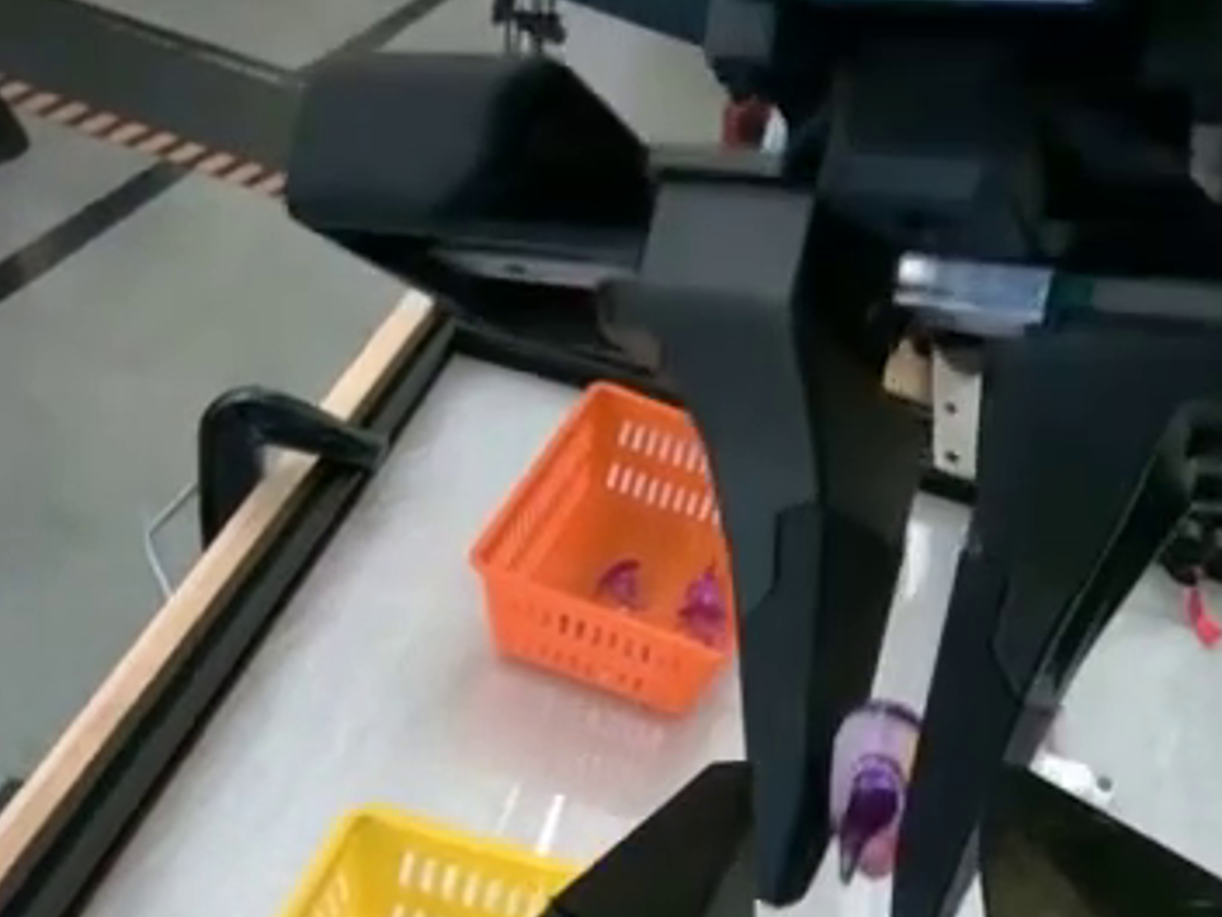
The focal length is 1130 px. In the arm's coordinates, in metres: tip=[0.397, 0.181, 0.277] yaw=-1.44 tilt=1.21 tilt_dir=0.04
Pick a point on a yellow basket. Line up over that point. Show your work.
Yellow basket: pixel (418, 897)
Going straight down, the gripper lands: below the picture
Gap right in the picture ≈ -0.070 m
Gap up in the picture ≈ 0.143 m
Picture right, in the arm's axes = (cos(yaw), sin(yaw)) = (cos(-1.44), sin(-1.44)) = (0.130, -0.991)
Picture up, in the arm's axes = (-sin(yaw), cos(yaw)) = (0.991, 0.130)
Move = gap right × picture right + gap up × picture up = -0.070 × (0.130, -0.991) + 0.143 × (0.991, 0.130) = (0.133, 0.088) m
Goal = tip + move = (0.397, 0.181) + (0.133, 0.088) = (0.530, 0.269) m
Distance to move = √(0.133² + 0.088²) = 0.159 m
Lined up already (within 0.02 m)? 0.159 ≥ 0.02, so no
